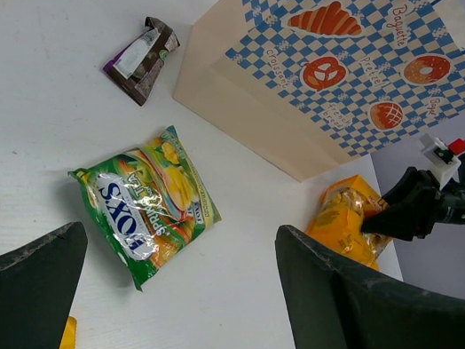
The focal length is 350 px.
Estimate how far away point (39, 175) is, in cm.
33.8
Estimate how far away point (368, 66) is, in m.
0.402
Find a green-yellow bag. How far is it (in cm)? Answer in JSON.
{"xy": [147, 202], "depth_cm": 36.9}
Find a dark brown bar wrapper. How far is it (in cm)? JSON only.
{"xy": [140, 50], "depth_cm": 42.6}
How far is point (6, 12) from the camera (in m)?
0.358
